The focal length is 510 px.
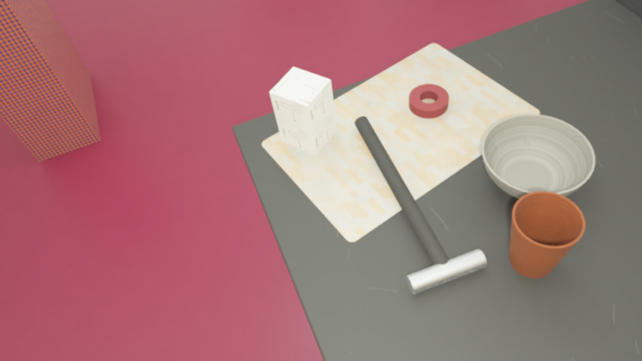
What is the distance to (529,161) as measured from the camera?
82.8cm

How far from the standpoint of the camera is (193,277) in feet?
5.77

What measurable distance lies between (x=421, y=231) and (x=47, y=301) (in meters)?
1.53

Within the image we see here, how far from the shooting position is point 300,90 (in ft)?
2.69

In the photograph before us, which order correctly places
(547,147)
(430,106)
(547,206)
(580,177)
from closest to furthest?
(547,206) → (580,177) → (547,147) → (430,106)

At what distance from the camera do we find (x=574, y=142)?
78.9 cm

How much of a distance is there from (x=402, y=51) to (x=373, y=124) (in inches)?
61.27

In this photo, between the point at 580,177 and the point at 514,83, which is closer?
the point at 580,177

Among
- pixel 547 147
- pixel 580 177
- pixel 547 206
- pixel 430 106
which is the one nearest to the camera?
pixel 547 206

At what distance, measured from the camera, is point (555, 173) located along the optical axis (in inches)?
31.68

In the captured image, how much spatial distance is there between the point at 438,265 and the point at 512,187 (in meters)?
0.15

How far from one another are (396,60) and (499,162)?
62.81 inches

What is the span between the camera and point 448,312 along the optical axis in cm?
69.3

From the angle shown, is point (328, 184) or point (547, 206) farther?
point (328, 184)

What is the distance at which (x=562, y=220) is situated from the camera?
0.68m

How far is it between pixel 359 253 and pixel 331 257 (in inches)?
1.66

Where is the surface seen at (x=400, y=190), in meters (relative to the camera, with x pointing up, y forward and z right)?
(-0.015, 0.794, 0.124)

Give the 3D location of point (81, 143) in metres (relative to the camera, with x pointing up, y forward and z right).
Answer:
(0.158, 2.197, -1.028)

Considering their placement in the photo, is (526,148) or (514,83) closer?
(526,148)

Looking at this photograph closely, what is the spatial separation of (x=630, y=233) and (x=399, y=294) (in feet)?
1.13

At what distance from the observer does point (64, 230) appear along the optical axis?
1.95 m

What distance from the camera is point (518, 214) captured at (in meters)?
0.69

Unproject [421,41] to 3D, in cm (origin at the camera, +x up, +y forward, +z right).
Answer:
(64.8, 239.3, 47.0)
